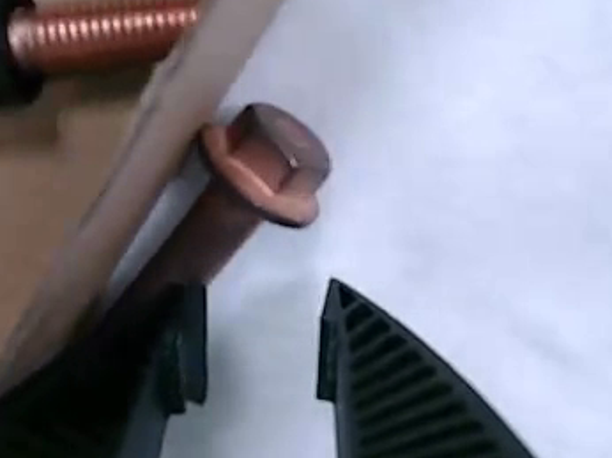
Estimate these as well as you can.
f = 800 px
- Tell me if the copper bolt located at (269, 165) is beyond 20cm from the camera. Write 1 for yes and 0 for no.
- 0
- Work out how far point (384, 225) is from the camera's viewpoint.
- 12.9cm
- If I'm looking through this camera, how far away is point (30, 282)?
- 13.5cm
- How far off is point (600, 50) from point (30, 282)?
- 9.8cm
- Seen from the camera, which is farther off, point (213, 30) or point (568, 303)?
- point (568, 303)
